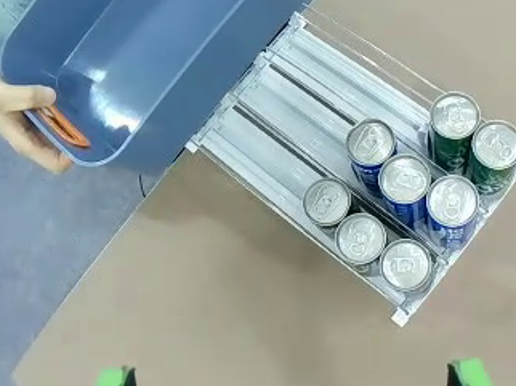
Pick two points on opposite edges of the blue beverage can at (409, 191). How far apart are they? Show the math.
Real size ≈ 4.6 cm
Endpoints: (380, 191), (427, 191)
Size in pixels = 427 - 380 = 47 px
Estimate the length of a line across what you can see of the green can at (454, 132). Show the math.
Real size ≈ 4.4 cm
Endpoints: (430, 125), (471, 137)
Size in pixels = sqrt((471 - 430)^2 + (137 - 125)^2) = 43 px
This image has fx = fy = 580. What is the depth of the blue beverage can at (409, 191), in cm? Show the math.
Distance = focal length * real size / size in pixels = 580 * 4.6 / 47 = 56.8 cm
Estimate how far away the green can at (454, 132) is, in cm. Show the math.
Distance = focal length * real size / size in pixels = 580 * 4.4 / 43 = 59.3 cm
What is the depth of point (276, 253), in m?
0.719
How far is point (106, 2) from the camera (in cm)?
70.1
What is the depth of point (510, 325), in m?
0.633
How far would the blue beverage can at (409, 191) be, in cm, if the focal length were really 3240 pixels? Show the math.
Distance = focal length * real size / size in pixels = 3240 * 4.6 / 47 = 317.1 cm
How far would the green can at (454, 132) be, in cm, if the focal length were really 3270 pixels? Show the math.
Distance = focal length * real size / size in pixels = 3270 * 4.4 / 43 = 334.6 cm
